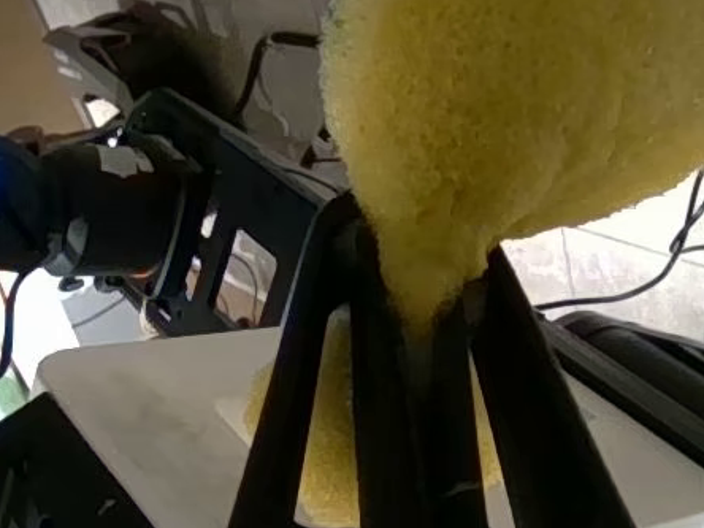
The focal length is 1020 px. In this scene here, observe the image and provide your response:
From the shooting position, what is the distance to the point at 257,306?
63.6 centimetres

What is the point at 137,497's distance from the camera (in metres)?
0.293

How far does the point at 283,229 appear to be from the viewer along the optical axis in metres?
0.616

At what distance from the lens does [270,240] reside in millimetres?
622

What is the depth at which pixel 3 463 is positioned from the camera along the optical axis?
317mm

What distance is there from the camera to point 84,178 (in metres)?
0.620

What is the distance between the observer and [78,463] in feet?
1.001

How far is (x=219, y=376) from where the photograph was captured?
1.207 ft
